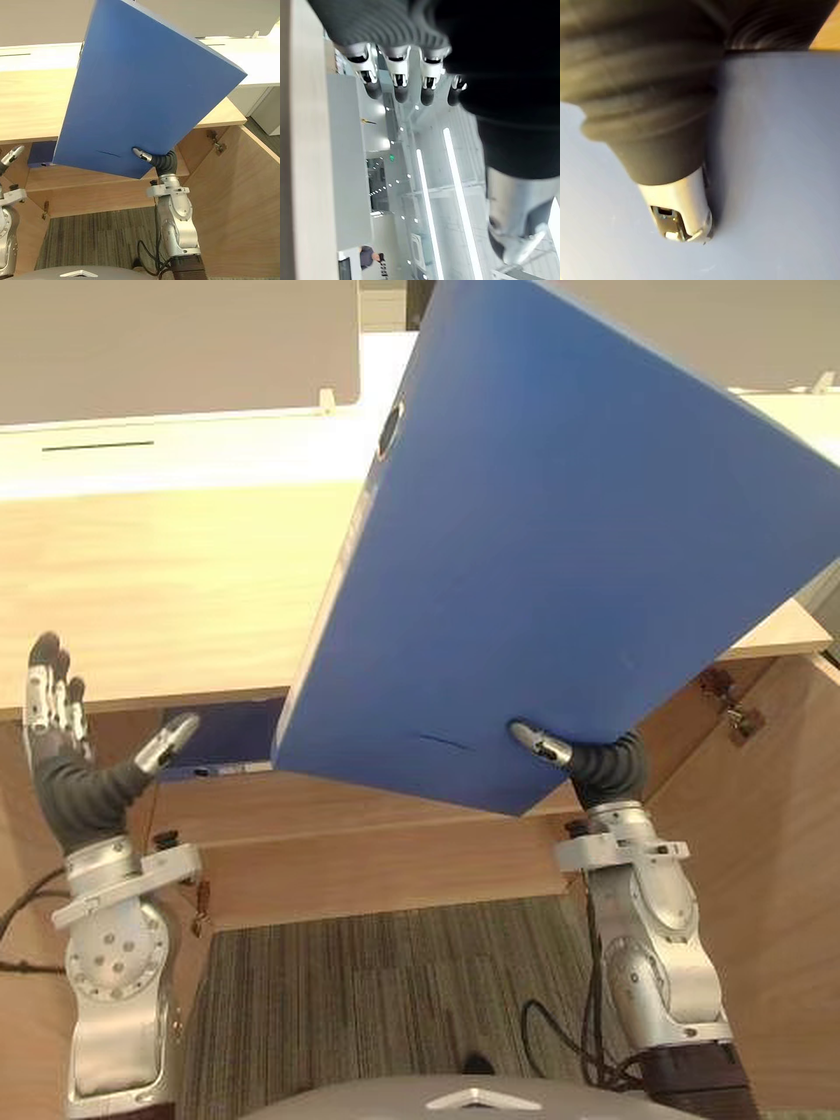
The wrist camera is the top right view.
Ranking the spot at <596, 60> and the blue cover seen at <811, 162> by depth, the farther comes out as the blue cover seen at <811, 162>.
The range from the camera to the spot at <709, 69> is 0.068 m.
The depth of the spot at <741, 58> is 0.094 m.
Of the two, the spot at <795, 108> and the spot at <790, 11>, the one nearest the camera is the spot at <795, 108>.
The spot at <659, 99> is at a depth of 0.063 m.
